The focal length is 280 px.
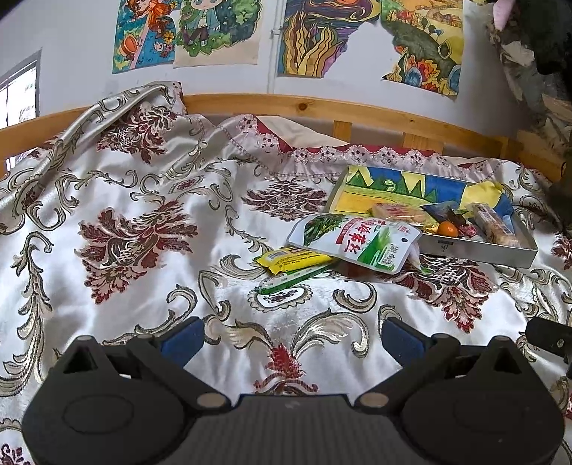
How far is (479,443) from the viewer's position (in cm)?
3.3

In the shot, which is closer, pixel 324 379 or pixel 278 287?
pixel 324 379

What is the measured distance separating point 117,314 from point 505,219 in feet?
1.955

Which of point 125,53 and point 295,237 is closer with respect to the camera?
point 295,237

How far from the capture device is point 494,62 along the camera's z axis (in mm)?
542

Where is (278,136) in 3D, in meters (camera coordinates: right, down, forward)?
(-0.018, -0.226, 0.628)

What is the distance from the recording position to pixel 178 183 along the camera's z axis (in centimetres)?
46.9

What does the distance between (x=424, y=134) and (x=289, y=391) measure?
69.2cm

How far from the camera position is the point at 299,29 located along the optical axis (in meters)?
0.604

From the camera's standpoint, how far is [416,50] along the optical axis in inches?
23.20

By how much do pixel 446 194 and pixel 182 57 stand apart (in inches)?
30.81

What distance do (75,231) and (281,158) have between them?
17.35 inches

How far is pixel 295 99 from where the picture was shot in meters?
0.641

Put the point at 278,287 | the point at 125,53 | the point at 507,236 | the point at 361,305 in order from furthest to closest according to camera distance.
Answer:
1. the point at 125,53
2. the point at 507,236
3. the point at 278,287
4. the point at 361,305

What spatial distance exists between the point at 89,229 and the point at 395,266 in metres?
0.348

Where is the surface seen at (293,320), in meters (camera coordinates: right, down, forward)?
(0.006, 0.072, 0.218)

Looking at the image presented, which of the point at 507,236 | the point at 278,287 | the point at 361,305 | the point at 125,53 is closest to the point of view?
the point at 361,305

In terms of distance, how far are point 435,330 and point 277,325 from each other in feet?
0.499

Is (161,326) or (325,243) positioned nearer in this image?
(161,326)

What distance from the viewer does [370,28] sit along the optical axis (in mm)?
581

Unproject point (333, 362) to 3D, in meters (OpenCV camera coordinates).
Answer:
(0.038, 0.103, 0.202)

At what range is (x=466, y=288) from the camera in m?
0.264

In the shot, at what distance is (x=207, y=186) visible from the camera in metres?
0.428
